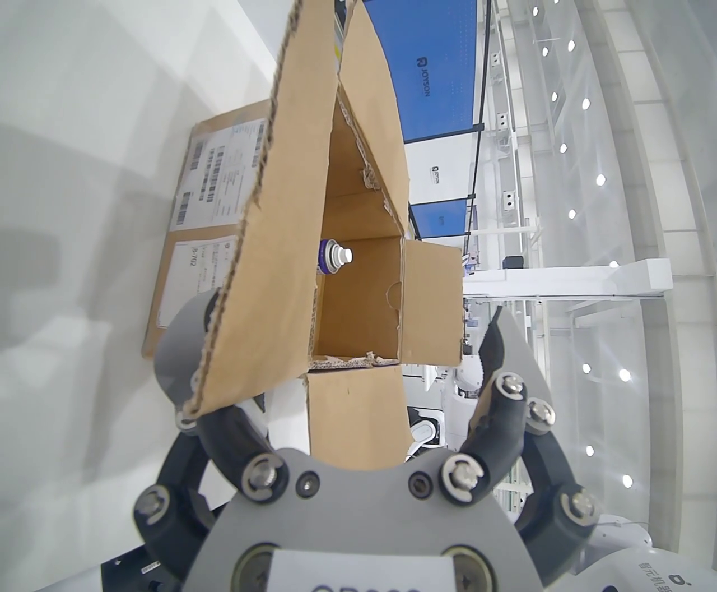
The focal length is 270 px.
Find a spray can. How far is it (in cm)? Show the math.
Location: (333, 259)
Opposite edges: (334, 240), (336, 271)
Span in the image = sqrt((336 - 334)^2 + (271 - 240)^2) = 31 px
True span: about 4.1 cm
Depth = focal length * true span / span in the image = 270 * 4.1 / 31 = 35.7 cm
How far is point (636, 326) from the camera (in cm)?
436.3
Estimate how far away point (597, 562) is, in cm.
35.2
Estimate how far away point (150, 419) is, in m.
0.229
